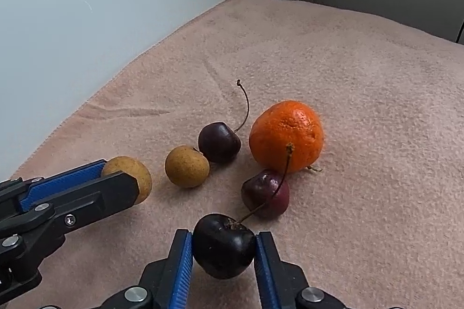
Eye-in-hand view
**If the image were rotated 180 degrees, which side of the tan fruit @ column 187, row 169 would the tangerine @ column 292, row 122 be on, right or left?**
Left.

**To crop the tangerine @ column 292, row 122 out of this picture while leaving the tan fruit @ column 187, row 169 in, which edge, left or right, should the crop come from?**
Right.

